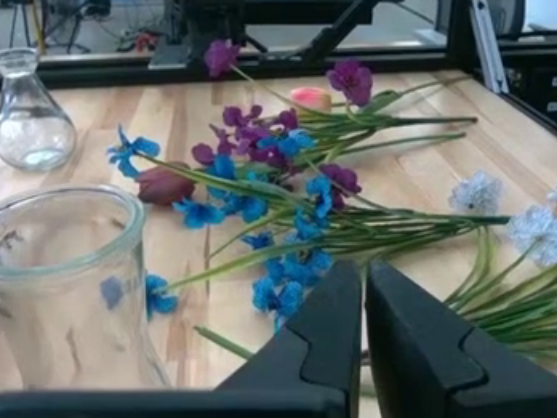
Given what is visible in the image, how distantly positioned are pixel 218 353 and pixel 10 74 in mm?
332

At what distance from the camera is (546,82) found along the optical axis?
0.820 meters

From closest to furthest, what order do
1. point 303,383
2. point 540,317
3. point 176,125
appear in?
point 303,383 < point 540,317 < point 176,125

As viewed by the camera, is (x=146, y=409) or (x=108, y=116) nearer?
(x=146, y=409)

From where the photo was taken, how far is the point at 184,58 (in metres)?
0.780

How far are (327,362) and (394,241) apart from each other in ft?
1.074

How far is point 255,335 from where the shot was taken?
12.57 inches

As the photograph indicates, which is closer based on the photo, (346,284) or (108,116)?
(346,284)

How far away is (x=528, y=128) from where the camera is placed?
2.005 feet

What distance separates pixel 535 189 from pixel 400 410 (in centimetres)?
46.7

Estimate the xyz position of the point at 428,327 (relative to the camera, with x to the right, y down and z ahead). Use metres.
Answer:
(0.022, 0.017, 0.074)

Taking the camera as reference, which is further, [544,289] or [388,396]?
[544,289]

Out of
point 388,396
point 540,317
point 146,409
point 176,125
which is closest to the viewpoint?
point 146,409

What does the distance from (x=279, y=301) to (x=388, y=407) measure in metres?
0.243

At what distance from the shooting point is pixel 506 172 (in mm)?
511

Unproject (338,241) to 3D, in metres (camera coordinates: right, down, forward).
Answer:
(0.044, 0.023, 0.370)

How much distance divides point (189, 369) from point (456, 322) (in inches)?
9.80

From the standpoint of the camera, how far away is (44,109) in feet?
1.654

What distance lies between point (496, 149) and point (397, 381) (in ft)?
1.756

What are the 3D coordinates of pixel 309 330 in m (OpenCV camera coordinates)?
(0.005, 0.017, 0.073)

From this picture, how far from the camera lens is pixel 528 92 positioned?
2.694 ft

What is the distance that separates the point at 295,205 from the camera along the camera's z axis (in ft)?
1.204

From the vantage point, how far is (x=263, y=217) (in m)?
0.383
